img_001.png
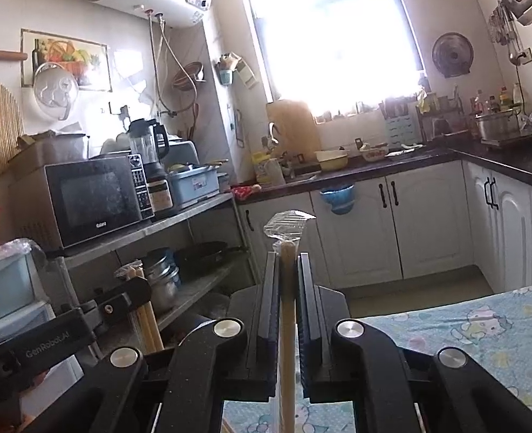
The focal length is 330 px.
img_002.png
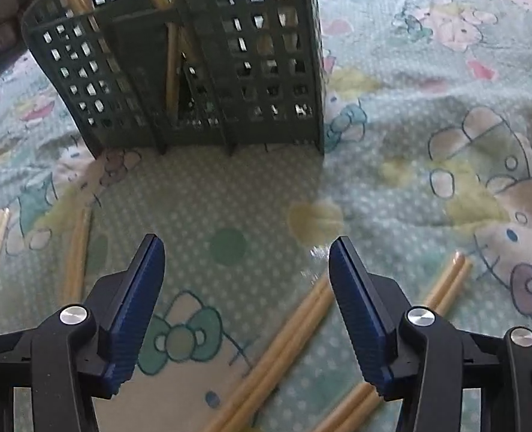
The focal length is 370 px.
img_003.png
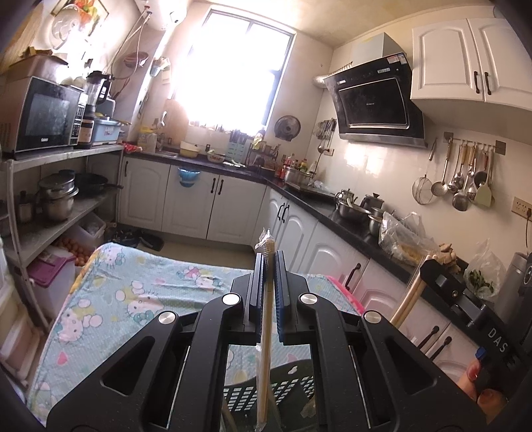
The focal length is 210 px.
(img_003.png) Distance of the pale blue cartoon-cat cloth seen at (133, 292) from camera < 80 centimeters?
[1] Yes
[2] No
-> [1]
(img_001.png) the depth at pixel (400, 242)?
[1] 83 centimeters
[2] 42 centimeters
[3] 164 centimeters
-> [3]
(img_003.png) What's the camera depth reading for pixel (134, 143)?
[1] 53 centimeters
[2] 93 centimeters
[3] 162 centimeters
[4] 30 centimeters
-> [3]
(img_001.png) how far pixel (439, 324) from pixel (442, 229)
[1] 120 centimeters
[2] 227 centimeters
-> [1]
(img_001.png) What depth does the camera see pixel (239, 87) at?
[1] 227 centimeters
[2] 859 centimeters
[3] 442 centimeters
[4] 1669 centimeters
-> [1]
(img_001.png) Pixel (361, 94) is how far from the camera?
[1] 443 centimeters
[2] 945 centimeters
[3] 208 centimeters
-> [3]
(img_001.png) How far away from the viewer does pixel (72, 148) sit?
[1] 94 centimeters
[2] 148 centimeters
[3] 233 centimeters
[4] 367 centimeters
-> [1]
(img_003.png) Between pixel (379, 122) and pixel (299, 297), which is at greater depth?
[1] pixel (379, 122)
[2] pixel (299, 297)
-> [1]
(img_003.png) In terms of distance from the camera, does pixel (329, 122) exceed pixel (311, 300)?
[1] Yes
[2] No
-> [1]
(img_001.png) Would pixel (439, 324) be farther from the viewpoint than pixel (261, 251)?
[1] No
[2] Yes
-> [1]
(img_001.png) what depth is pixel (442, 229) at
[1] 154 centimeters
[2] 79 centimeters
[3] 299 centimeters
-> [1]
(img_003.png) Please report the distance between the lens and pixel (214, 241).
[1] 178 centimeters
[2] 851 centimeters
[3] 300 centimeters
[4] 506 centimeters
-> [1]
